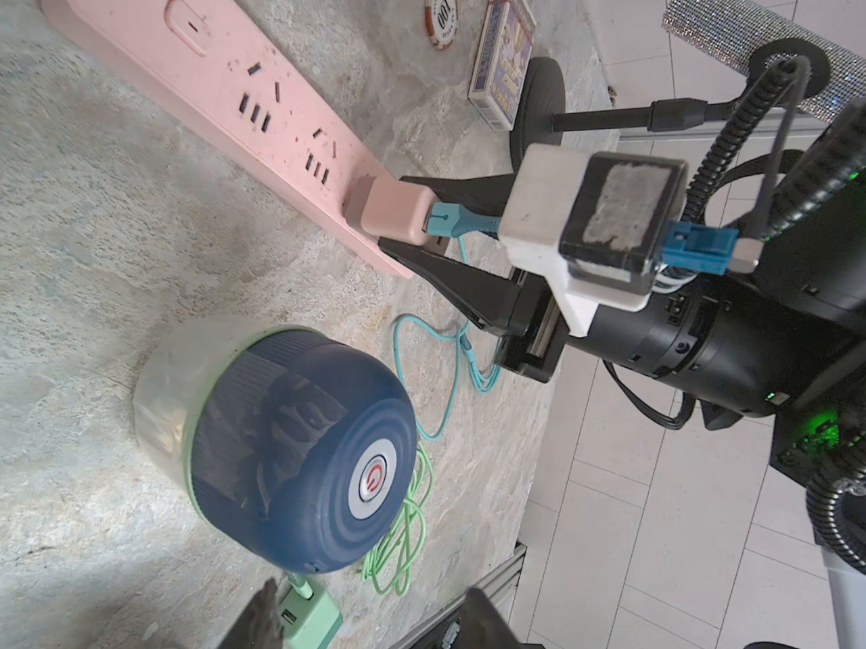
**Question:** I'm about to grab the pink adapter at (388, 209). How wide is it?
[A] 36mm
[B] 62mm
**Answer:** [A]

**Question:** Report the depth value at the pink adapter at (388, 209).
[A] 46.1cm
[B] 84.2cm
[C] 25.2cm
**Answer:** [C]

